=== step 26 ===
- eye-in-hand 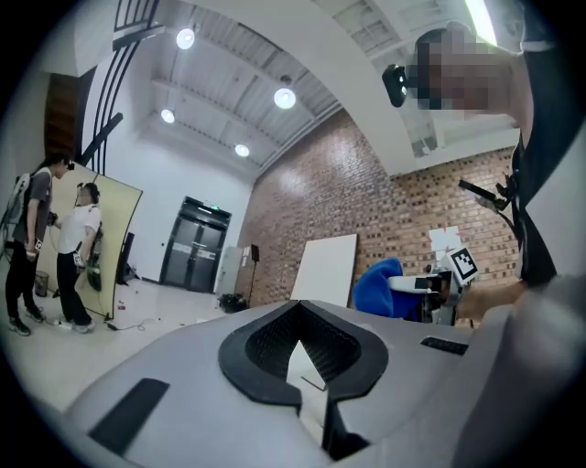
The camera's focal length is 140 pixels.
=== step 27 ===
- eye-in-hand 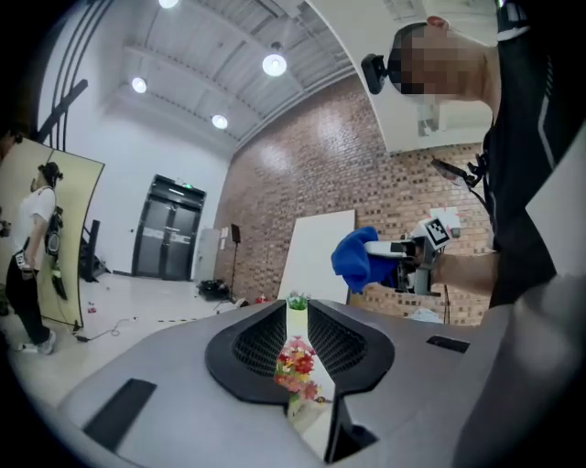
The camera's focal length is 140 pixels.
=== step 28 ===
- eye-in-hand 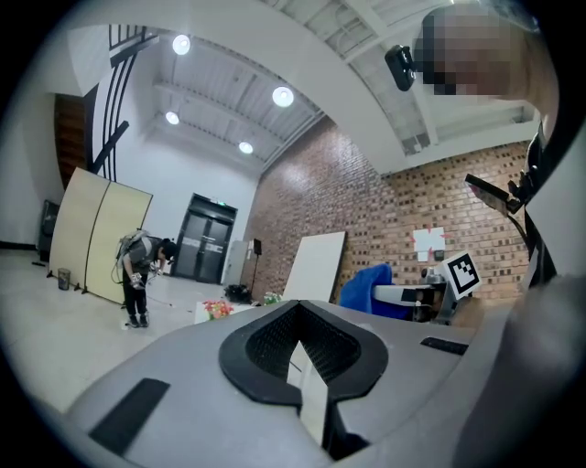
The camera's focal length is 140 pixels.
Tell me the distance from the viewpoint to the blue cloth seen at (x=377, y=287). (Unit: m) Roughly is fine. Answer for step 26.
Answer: 0.2 meters
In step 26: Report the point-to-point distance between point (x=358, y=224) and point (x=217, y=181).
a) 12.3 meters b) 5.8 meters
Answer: b
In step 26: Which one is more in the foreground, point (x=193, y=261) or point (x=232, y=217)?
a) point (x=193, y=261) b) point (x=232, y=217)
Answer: a
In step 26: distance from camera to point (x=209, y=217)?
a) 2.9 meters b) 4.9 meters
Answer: b
